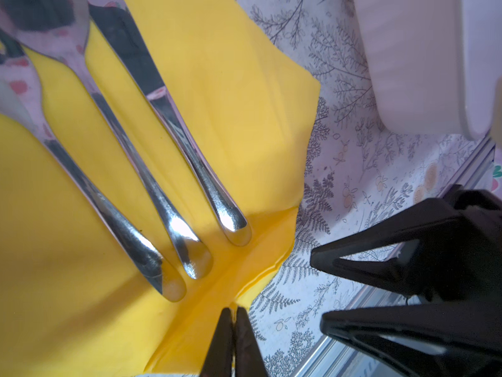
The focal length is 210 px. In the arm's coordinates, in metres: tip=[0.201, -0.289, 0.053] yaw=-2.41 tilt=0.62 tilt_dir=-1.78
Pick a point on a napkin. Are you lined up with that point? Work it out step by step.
Napkin: at (54, 308)
Going straight down, the gripper lands at: (198, 278)
Offset right in the image ≈ -0.069 m
Offset up in the image ≈ 0.004 m
Image right, in the arm's axes = (cos(yaw), sin(yaw)) = (cos(-2.41), sin(-2.41)) = (-0.744, -0.668)
Image up, in the arm's axes = (-sin(yaw), cos(yaw)) = (0.668, -0.744)
Move = offset right × image right + offset up × image up = -0.069 × (-0.744, -0.668) + 0.004 × (0.668, -0.744) = (0.054, 0.043) m
Target = tip + move = (0.201, -0.289) + (0.054, 0.043) = (0.255, -0.246) m
Distance to move = √(0.054² + 0.043²) = 0.069 m
Lined up (within 0.02 m)? 0.069 ≥ 0.02, so no
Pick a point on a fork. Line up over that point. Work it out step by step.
Fork: at (2, 83)
Going straight down, the gripper lands at: (198, 278)
Offset right in the image ≈ -0.075 m
Offset up in the image ≈ 0.092 m
Image right, in the arm's axes = (cos(yaw), sin(yaw)) = (cos(-2.41), sin(-2.41)) = (-0.744, -0.668)
Image up, in the arm's axes = (-sin(yaw), cos(yaw)) = (0.668, -0.744)
Move = offset right × image right + offset up × image up = -0.075 × (-0.744, -0.668) + 0.092 × (0.668, -0.744) = (0.117, -0.018) m
Target = tip + move = (0.201, -0.289) + (0.117, -0.018) = (0.318, -0.307) m
Distance to move = √(0.117² + (-0.018)²) = 0.118 m
Lined up before moving (within 0.02 m)? 0.118 ≥ 0.02, so no
